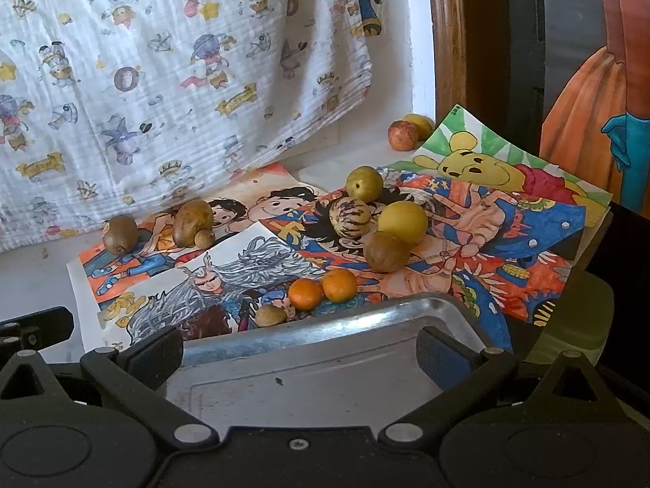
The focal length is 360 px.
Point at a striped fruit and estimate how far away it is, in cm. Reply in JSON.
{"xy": [348, 215], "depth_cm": 43.6}
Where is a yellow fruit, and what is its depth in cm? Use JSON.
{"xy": [402, 222], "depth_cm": 41.2}
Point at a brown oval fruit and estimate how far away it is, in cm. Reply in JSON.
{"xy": [193, 222], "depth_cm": 47.5}
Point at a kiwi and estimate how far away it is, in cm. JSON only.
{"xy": [120, 234], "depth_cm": 46.8}
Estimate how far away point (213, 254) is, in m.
0.463
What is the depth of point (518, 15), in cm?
60.5
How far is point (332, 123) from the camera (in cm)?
66.7
